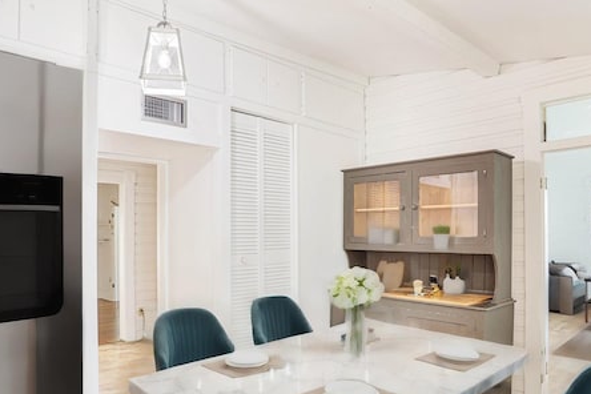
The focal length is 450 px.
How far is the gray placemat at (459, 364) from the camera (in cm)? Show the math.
Edges: (416, 358), (490, 359)
True size ≈ 33.3 cm
Size in the image = √((490 - 416)² + (359 - 358)²) = 74 px
Distance from the camera = focal length × true size / size in the image = 450 × 33.3 / 74 = 202.5 cm
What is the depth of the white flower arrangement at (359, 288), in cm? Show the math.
Edges: (329, 288), (384, 288)
True size ≈ 26.0 cm
Size in the image = 384 - 329 = 55 px
Distance from the camera = focal length × true size / size in the image = 450 × 26.0 / 55 = 212.7 cm
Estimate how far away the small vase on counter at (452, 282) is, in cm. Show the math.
Edges: (450, 267), (450, 294)
True size ≈ 22.0 cm
Size in the image = 294 - 267 = 27 px
Distance from the camera = focal length × true size / size in the image = 450 × 22.0 / 27 = 366.7 cm
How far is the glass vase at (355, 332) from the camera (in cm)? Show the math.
Edges: (356, 306), (356, 358)
True size ≈ 25.0 cm
Size in the image = 358 - 306 = 52 px
Distance from the camera = focal length × true size / size in the image = 450 × 25.0 / 52 = 216.3 cm
